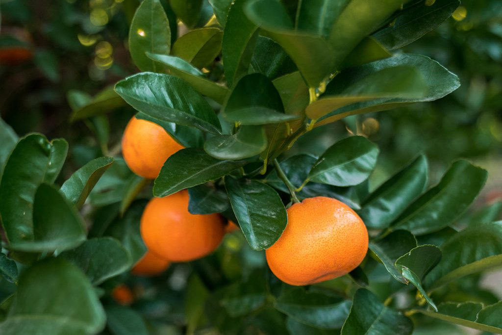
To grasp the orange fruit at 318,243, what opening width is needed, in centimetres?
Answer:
6.2 cm.
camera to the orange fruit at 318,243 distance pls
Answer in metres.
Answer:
0.395 m.
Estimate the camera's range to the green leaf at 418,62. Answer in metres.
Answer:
0.404 m.
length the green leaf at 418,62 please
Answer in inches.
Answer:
3.2 in.
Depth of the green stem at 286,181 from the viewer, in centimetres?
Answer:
43.6 cm.
